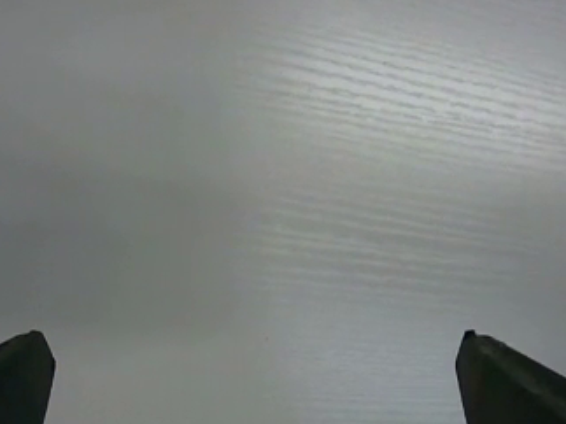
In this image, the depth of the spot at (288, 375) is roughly 0.294 meters.
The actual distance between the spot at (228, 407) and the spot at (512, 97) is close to 0.177 meters.
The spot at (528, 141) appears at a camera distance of 0.289 meters.
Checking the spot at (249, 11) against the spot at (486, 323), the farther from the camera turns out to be the spot at (486, 323).
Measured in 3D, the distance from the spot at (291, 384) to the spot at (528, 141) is 0.144 meters.
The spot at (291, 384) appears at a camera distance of 0.296 meters.
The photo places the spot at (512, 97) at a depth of 0.284 meters.
